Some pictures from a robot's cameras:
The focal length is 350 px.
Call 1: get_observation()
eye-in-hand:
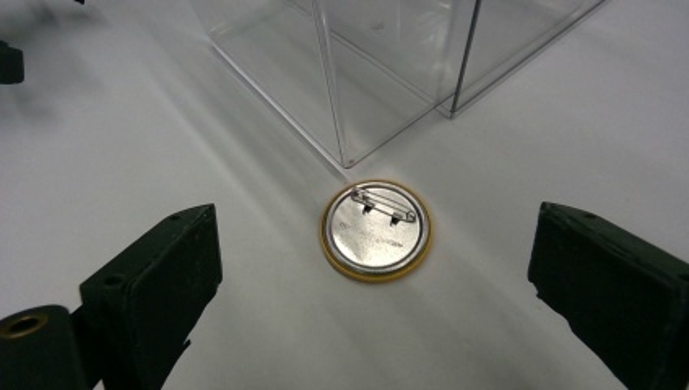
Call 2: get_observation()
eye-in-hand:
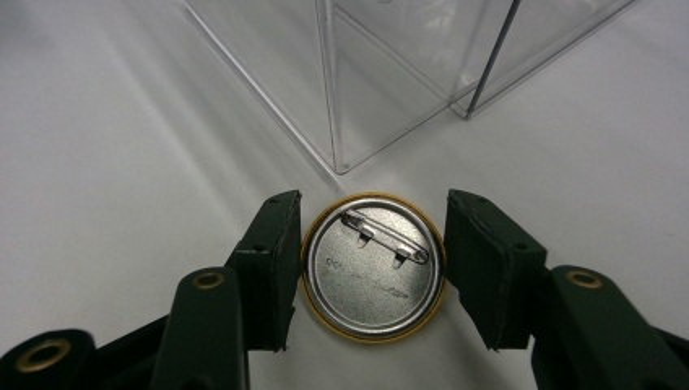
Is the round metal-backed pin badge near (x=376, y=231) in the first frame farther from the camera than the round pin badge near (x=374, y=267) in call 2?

Yep

